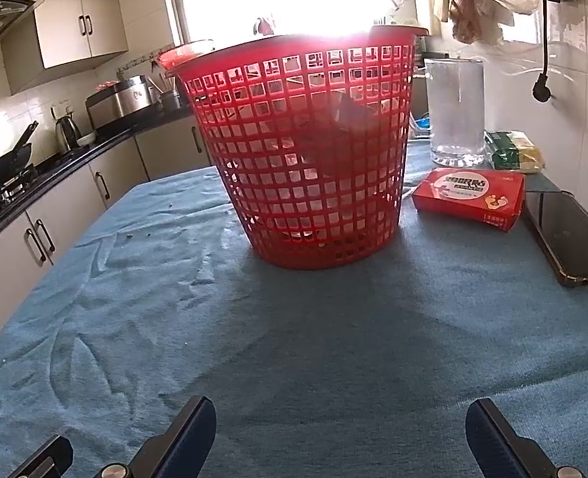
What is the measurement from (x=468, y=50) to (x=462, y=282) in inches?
41.36

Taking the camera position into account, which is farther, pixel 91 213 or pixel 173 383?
pixel 91 213

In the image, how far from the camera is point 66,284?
38.5cm

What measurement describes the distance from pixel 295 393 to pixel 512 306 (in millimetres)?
159

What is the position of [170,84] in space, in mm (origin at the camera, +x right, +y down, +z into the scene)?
(-606, -763, 1525)

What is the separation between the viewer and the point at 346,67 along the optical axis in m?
0.196

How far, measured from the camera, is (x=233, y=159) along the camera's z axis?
25.2 centimetres

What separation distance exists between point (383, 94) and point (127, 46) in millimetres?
2258

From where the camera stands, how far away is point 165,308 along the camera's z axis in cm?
29.0

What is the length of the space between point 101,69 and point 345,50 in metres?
2.376

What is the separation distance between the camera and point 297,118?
8.44 inches

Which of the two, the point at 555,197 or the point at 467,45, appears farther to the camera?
the point at 467,45

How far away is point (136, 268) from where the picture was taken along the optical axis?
1.206 ft

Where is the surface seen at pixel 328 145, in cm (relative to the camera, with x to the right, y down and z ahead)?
(2.1, -6.2, 22.8)

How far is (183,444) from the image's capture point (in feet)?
0.263

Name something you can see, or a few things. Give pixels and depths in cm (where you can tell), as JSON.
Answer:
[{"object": "red box", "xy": [471, 197], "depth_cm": 30.7}, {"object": "green-yellow packet", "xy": [514, 151], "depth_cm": 38.2}, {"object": "blue cloth", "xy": [347, 344], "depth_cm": 21.3}, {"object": "black phone", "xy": [577, 237], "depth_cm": 24.2}, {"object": "clear jar", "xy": [456, 111]}, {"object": "red mesh basket", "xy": [307, 148]}]

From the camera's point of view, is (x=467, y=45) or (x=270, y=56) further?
(x=467, y=45)

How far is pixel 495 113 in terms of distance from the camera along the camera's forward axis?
32.55 inches
